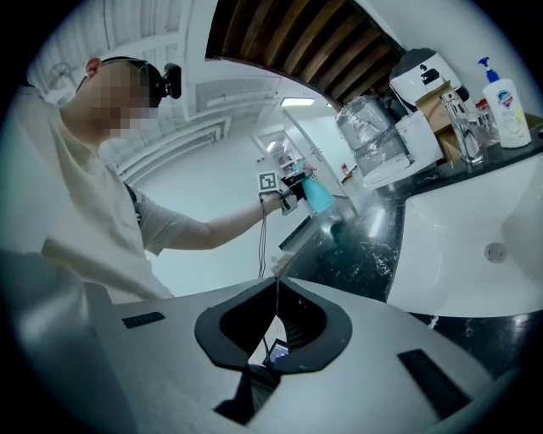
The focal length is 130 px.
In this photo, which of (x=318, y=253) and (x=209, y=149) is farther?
(x=209, y=149)

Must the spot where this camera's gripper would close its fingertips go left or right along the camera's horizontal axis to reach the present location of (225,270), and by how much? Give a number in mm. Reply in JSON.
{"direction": "left", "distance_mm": 757}

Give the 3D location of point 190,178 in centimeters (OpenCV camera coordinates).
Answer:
(-134.7, -58.3, 171.5)

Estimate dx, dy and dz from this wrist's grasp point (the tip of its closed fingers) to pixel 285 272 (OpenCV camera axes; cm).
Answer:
(2.9, 10.2, 22.7)

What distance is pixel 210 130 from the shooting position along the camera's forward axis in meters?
1.667

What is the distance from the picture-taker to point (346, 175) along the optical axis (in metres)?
3.349

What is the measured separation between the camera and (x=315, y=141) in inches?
120.69

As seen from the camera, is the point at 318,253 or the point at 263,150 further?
the point at 263,150

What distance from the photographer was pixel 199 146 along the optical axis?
5.822ft

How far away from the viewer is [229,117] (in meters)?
1.666

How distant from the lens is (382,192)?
350 millimetres

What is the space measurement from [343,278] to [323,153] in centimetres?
358.4

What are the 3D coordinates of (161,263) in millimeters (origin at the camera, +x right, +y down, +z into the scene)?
(-1626, 662, 1372)

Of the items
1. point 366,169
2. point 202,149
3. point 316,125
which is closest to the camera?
point 366,169

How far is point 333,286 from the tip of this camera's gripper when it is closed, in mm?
153

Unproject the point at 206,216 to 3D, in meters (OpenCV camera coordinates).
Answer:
(-1.046, 0.008, 1.745)

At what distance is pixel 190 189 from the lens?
1697 mm

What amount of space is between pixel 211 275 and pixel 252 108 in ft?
9.839

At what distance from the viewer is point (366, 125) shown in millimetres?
909

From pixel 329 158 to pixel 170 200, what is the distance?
366.9 cm

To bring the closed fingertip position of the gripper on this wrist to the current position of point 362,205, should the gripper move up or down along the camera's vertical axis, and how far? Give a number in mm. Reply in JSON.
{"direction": "up", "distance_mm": 88}

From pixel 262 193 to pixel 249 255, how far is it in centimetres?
167.8

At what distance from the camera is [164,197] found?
1516mm

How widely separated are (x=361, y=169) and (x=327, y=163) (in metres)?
0.940

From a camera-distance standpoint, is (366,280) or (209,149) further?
(209,149)

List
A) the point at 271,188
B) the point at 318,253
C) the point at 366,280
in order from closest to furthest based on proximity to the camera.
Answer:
the point at 366,280, the point at 318,253, the point at 271,188

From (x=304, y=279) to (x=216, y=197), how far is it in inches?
75.54
